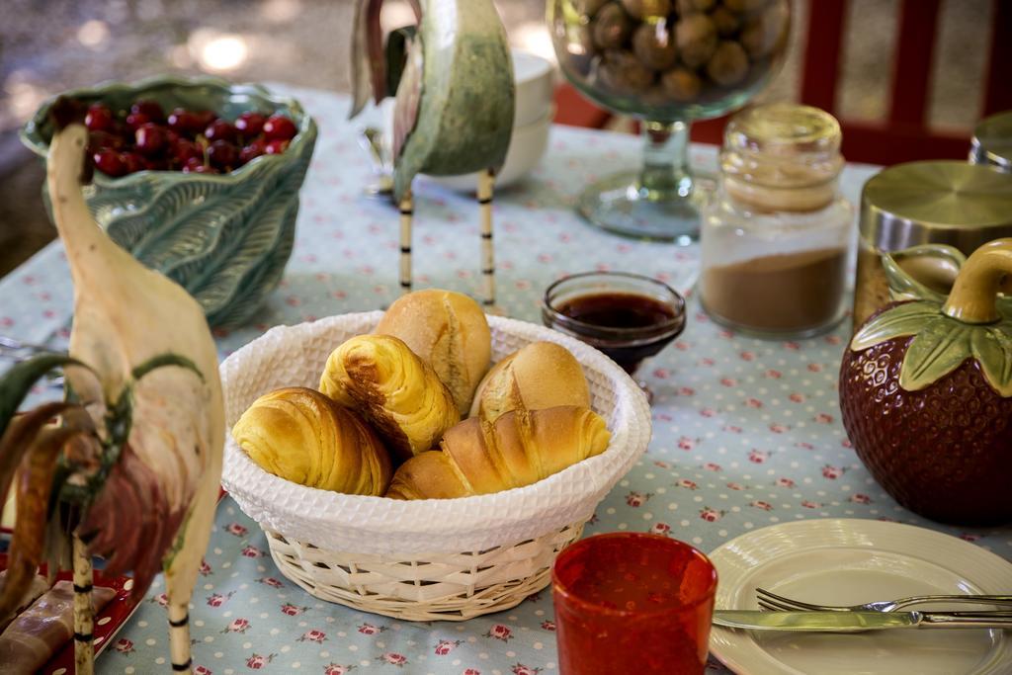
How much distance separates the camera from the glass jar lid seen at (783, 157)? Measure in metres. Roughly 1.135 m.
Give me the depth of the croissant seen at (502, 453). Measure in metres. Roughly 0.868 m.
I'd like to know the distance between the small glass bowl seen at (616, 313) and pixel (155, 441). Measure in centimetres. Roughly 42.2 cm.
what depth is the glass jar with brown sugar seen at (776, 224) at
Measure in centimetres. Roughly 115.0 cm.
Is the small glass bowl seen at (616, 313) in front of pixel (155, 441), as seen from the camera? No.
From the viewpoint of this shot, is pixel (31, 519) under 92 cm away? Yes.
